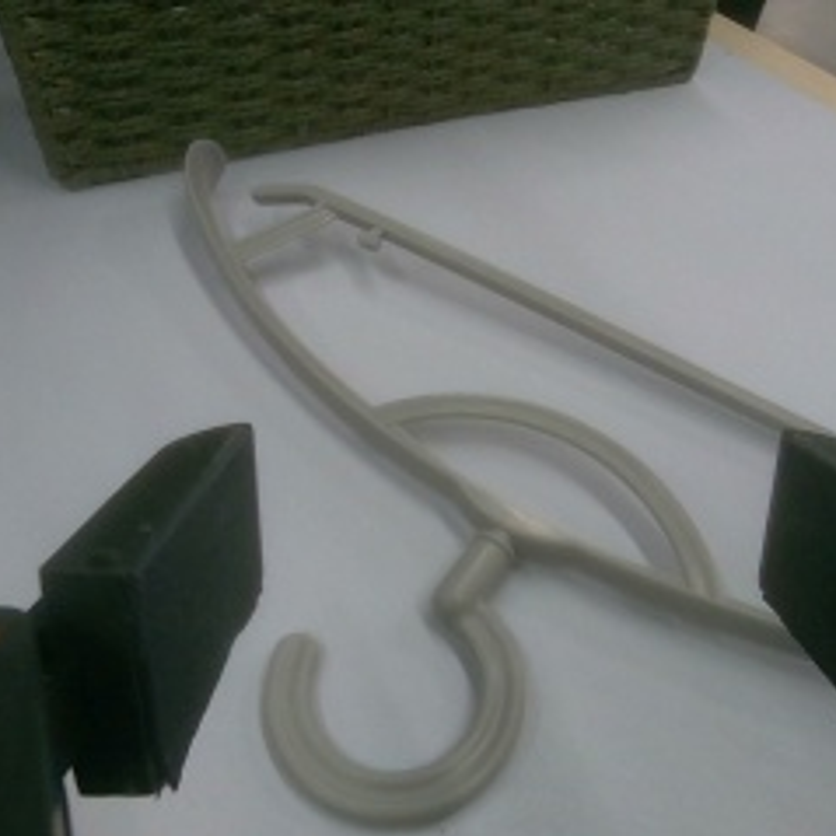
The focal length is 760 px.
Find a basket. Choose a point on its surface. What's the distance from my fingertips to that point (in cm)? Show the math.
Where the fingertips would meet: pixel (502, 478), depth ≈ 11.2 cm
Basket: pixel (260, 75), depth ≈ 35.0 cm
Forward = object depth − fingertip depth = 35.0 − 11.2 = 23.8 cm
Right of the fingertips ≈ -9.3 cm
Down from the fingertips ≈ -16.9 cm
Straight-line distance = √(forward² + right² + down²) = √(23.8² + (-9.3)² + (-16.9)²) = 30.6 cm
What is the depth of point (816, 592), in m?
0.091
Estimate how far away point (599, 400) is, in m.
0.273
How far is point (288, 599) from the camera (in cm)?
21.0
